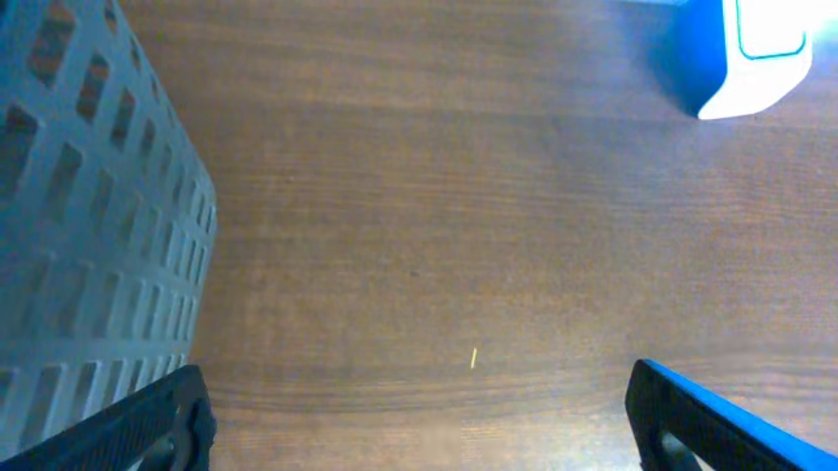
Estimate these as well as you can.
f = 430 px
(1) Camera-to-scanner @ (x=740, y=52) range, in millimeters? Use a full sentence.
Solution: The camera depth at the scanner @ (x=740, y=52) is 375 mm.
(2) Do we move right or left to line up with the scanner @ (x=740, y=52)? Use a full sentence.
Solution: In the photo, the scanner @ (x=740, y=52) is found to the right of the gripper.
